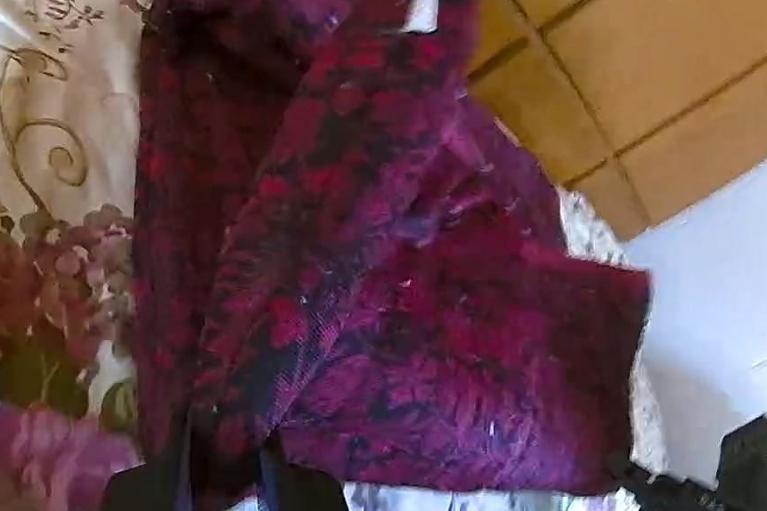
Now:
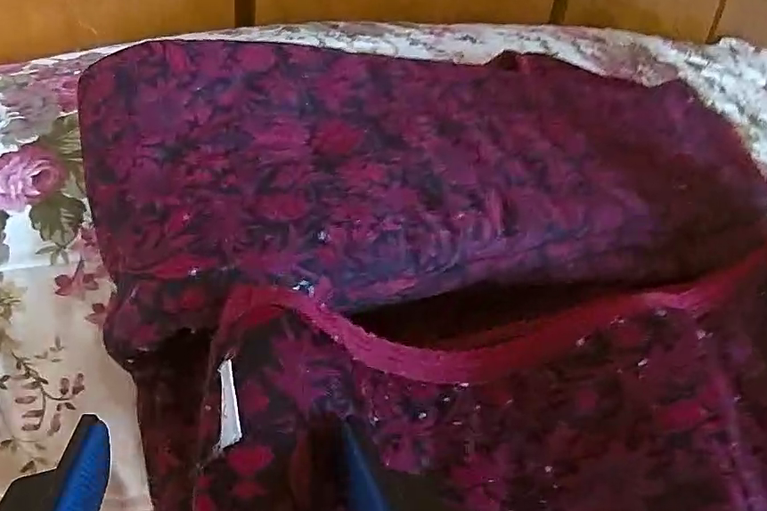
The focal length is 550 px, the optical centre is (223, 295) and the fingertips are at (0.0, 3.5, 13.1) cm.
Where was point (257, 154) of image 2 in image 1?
out of view
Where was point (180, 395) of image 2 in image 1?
[181, 57]
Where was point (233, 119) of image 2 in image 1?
out of view
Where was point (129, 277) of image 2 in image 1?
out of view
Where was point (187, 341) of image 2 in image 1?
[212, 25]
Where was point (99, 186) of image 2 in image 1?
out of view
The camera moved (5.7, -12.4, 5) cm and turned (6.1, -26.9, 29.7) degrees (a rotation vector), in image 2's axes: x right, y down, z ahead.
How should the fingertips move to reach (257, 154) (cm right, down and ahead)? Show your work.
In image 1: out of view, so can't triangulate
Depth ~ 20.2 cm
Right of the camera = (x - centre x) * depth / focal length = (257 - 223) * 20.2 / 550 = 1.2 cm
Down from the camera = (y - centre y) * depth / focal length = (154 - 295) * 20.2 / 550 = -5.2 cm
Offset = (right, down, depth) - fingertips = (1.2, -5.2, 20.2) - (0.0, 3.5, 13.1) = (1.2, -8.7, 7.1) cm
Is that point where the fingertips would close? no
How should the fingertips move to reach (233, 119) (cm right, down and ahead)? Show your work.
In image 1: out of view, so can't triangulate
Depth ~ 22.0 cm
Right of the camera ~ 0.4 cm
Down from the camera ~ -7.3 cm
Offset = (right, down, depth) - fingertips = (0.4, -7.3, 22.0) - (0.0, 3.5, 13.1) = (0.4, -10.8, 8.9) cm
Is that point where the fingertips would close? no
